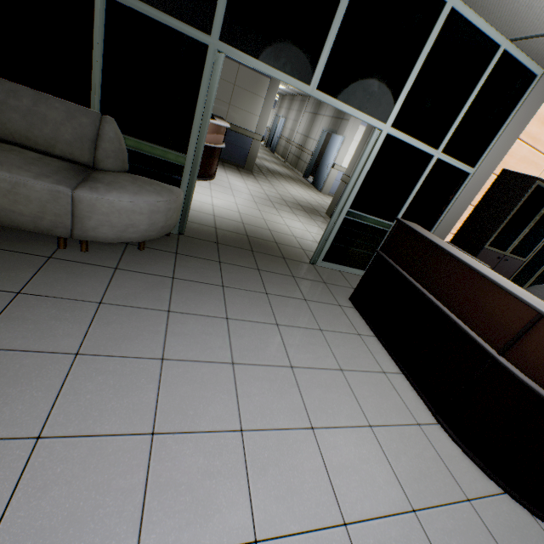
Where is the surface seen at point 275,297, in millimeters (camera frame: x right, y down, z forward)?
(43, 282, 3055)

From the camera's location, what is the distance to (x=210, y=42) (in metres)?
2.55

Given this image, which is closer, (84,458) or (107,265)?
(84,458)

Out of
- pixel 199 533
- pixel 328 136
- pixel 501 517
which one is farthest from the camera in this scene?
pixel 328 136

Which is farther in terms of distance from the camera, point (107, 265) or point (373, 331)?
point (373, 331)

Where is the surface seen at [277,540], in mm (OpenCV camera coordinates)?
(26, 1256, 1273)

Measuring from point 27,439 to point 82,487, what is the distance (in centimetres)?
35

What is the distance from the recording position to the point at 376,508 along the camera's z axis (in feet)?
5.07

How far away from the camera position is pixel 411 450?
196cm

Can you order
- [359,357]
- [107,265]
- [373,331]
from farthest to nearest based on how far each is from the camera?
[373,331] > [359,357] > [107,265]

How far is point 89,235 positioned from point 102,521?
210cm

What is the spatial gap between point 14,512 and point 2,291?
1.42m

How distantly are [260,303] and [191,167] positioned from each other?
5.81 ft

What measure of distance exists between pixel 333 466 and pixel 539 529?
149cm

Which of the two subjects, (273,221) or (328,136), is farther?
(328,136)

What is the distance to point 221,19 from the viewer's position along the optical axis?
2482 millimetres

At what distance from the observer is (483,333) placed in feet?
6.91

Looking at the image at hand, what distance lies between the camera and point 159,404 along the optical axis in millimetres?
1606

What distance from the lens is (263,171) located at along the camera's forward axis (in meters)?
10.0

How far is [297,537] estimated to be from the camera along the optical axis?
4.29ft

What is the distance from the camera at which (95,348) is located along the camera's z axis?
1.76 metres

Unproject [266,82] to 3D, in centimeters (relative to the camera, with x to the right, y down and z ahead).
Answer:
(-16, -546, 786)

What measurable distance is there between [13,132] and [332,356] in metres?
3.47
